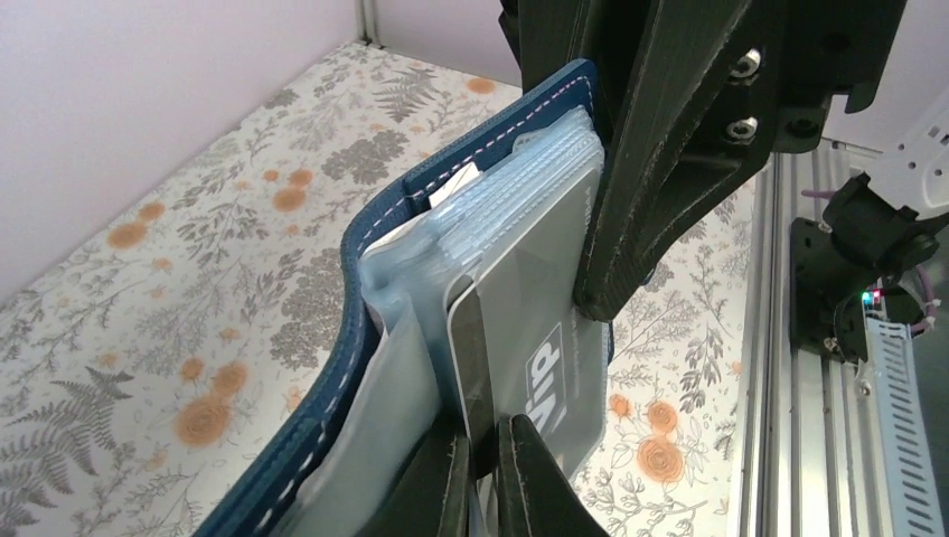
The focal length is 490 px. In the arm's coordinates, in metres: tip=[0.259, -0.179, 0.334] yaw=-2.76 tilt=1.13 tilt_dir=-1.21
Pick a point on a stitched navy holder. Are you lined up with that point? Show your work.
Stitched navy holder: at (249, 511)
Where the gripper would land if lowered vertically: (485, 442)
Offset right in the picture ~ -0.032 m
Offset up in the picture ~ -0.020 m
Picture right, in the arm's axes = (cos(yaw), sin(yaw)) = (cos(-2.76), sin(-2.76)) = (-0.928, -0.372)
Picture up, in the arm's axes = (-sin(yaw), cos(yaw)) = (0.372, -0.928)
Move = offset right * picture right + offset up * picture up = -0.032 * (-0.928, -0.372) + (-0.020) * (0.372, -0.928) = (0.022, 0.030) m
New position = tip + move = (0.259, -0.179) + (0.022, 0.030) = (0.281, -0.149) m
Distance to move = sqrt(0.022**2 + 0.030**2) = 0.037 m
Lined up (within 0.02 m)? 0.037 >= 0.02, so no
